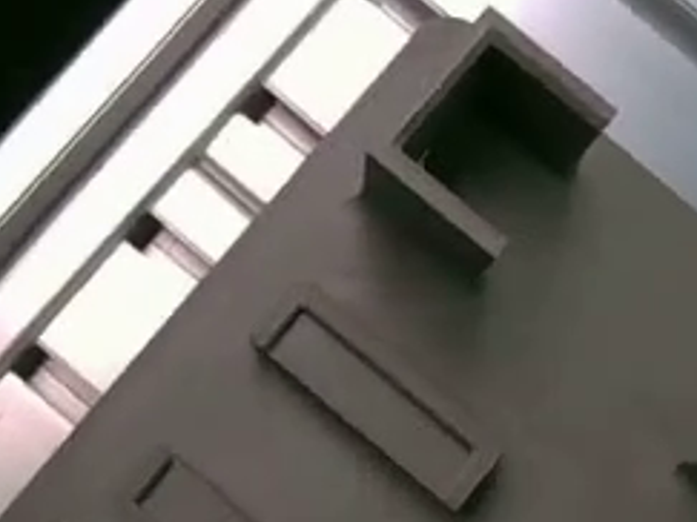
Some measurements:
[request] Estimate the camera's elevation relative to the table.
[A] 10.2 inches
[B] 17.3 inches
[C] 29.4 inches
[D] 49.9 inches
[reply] A
